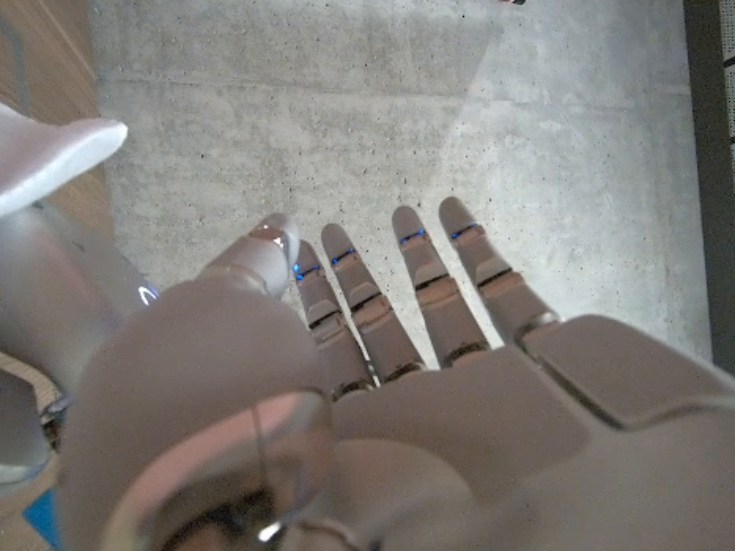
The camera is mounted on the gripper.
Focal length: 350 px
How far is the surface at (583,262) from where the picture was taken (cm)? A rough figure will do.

95cm

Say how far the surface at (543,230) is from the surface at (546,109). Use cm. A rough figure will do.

29cm

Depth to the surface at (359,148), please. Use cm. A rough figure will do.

74cm

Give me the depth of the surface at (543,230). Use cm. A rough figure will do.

91cm

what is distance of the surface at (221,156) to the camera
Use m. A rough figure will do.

0.65m

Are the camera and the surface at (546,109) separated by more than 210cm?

no

